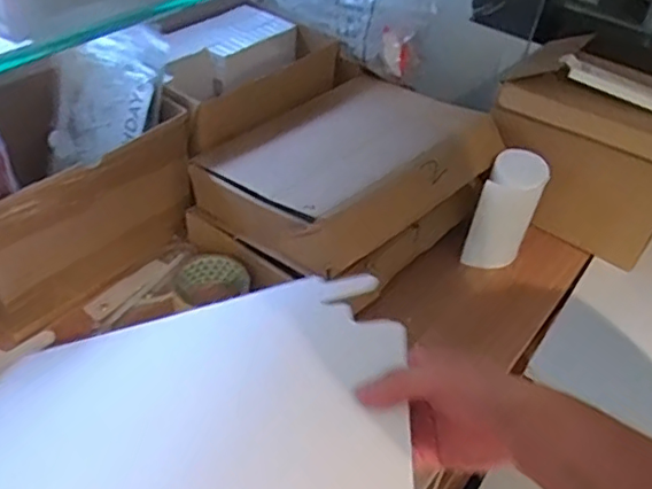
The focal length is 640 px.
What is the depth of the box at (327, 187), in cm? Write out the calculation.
Edge pixels: (235, 234), (483, 113)
True size ≈ 33.1 cm
Size in pixels = √((483 - 235)² + (234 - 113)²) = 276 px
Depth = focal length × true size / size in pixels = 640 × 33.1 / 276 = 76.8 cm
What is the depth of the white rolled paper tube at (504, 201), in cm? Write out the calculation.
Edge pixels: (531, 151), (480, 268)
True size ≈ 16.2 cm
Size in pixels = √((531 - 480)² + (268 - 151)²) = 128 px
Depth = focal length × true size / size in pixels = 640 × 16.2 / 128 = 81.0 cm
